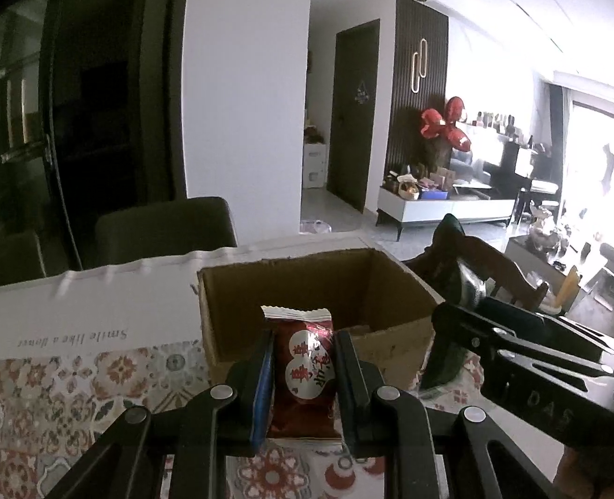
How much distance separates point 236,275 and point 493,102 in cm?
365.8

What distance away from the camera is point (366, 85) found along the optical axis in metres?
2.586

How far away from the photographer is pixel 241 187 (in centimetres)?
138.5

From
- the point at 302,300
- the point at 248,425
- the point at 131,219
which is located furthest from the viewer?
the point at 131,219

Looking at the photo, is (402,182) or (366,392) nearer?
(366,392)

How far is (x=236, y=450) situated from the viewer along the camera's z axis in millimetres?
61

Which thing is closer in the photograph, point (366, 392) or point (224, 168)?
point (366, 392)

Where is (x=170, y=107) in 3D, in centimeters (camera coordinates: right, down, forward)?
(-60.3, -64.0, 107.2)

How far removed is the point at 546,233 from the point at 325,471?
215.6 centimetres

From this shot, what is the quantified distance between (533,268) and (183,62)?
232.6cm

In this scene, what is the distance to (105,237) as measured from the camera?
0.578 metres

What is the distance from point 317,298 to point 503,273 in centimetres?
47.8

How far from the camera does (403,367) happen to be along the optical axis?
0.938 ft

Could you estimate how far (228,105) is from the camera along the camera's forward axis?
3.856 ft

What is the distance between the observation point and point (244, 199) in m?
1.427

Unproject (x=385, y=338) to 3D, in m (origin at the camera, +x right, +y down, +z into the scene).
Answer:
(0.071, 0.079, 0.244)

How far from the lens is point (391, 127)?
2.360 m

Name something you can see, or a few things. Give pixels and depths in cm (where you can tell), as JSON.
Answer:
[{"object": "smooth printed tablecloth", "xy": [49, 397]}, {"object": "glossy red foil snack packet", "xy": [304, 369], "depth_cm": 9.8}, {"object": "matt brown cardboard box", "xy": [401, 355], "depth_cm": 27.0}]
